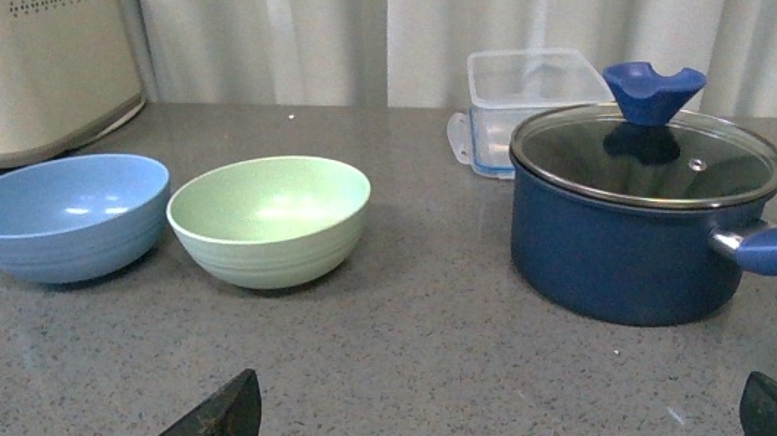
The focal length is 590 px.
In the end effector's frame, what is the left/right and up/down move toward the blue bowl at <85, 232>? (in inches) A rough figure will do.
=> Shift 9 in to the left and 4 in down.
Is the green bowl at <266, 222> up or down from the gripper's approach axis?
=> The gripper should go down.
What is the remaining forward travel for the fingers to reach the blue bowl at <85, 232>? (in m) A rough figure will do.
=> Estimated 0.24 m.
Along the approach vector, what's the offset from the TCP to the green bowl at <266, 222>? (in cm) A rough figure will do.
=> Around 32 cm forward.
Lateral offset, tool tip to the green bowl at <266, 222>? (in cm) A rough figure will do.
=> That's 14 cm to the left.
